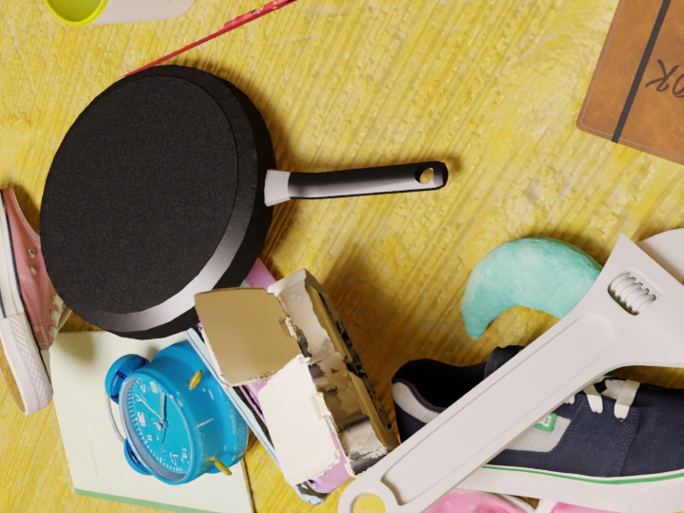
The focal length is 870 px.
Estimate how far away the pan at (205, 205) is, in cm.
66.6
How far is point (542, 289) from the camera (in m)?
0.539
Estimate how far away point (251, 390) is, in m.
0.653
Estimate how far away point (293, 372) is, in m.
0.543
